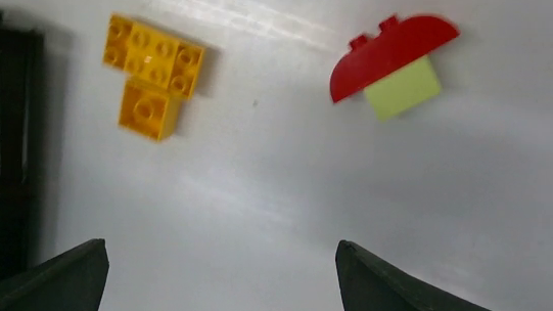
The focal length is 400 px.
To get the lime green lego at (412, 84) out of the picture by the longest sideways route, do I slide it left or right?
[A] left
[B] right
A
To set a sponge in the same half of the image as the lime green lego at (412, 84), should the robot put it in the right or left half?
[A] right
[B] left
A
